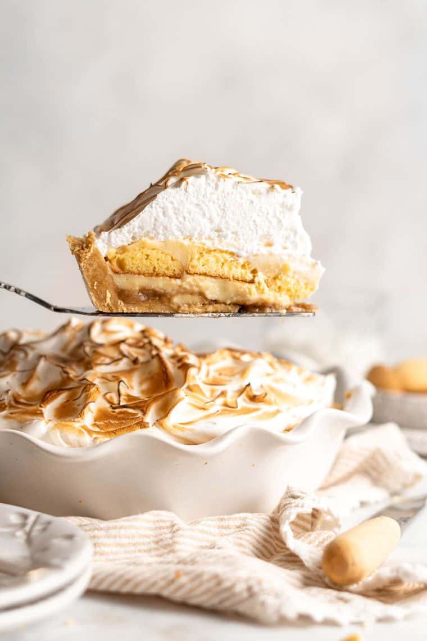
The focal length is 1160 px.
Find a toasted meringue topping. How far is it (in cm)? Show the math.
Pixel: (212, 212)
Endpoints: (97, 225), (299, 216)
Size in pixels = sqrt((299 - 97)^2 + (225 - 216)^2) = 202 px
Physical size ≈ 9.9 cm
Depth = focal length * physical size / size in pixels = 1160 * 9.9 / 202 = 56.9 cm
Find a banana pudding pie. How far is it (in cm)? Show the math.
Pixel: (200, 245)
Endpoints: (76, 257), (308, 238)
Size in pixels = sqrt((308 - 76)^2 + (257 - 238)^2) = 233 px
Physical size ≈ 11.5 cm
Depth = focal length * physical size / size in pixels = 1160 * 11.5 / 233 = 57.3 cm
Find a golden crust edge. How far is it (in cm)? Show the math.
Pixel: (95, 274)
Endpoints: (78, 238), (113, 311)
Size in pixels = sqrt((113 - 78)^2 + (311 - 238)^2) = 81 px
Physical size ≈ 4.0 cm
Depth = focal length * physical size / size in pixels = 1160 * 4.0 / 81 = 57.3 cm
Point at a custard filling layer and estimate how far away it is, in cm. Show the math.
Pixel: (209, 274)
Endpoints: (109, 264), (317, 283)
Size in pixels = sqrt((317 - 109)^2 + (283 - 264)^2) = 209 px
Physical size ≈ 10.3 cm
Depth = focal length * physical size / size in pixels = 1160 * 10.3 / 209 = 57.2 cm
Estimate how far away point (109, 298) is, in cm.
57.3
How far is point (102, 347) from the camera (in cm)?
60.3
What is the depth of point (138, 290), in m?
0.574
